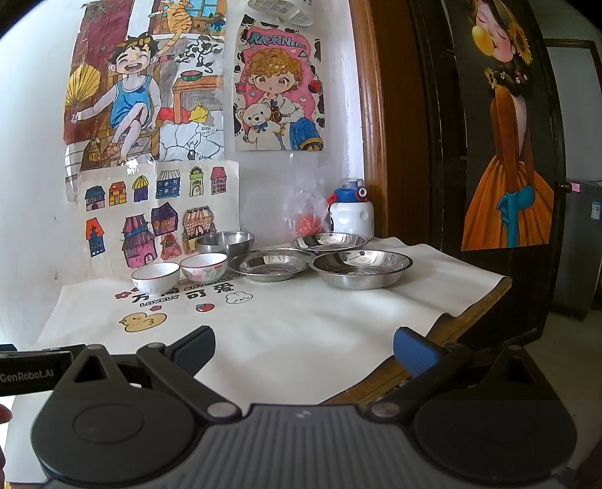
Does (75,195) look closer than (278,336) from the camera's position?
No

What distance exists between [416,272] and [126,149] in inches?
24.35

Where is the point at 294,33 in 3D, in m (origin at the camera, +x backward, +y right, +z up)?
(-0.591, -0.025, 0.642)

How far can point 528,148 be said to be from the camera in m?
0.775

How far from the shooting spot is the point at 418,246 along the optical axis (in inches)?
23.04

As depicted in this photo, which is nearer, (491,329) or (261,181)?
(261,181)

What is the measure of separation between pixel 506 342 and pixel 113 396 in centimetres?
144.9

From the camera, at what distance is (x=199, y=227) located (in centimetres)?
59.8

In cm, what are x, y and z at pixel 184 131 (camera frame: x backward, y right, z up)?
(-53.0, -26.1, 28.7)

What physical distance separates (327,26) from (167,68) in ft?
1.665

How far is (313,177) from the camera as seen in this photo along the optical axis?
0.731 m

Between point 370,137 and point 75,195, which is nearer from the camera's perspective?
point 75,195

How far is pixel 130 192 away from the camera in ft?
1.623

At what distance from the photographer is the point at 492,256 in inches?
34.49

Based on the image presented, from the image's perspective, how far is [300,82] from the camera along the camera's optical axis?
0.643m

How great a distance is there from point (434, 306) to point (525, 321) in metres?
1.170

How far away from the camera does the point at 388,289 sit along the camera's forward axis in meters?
0.386
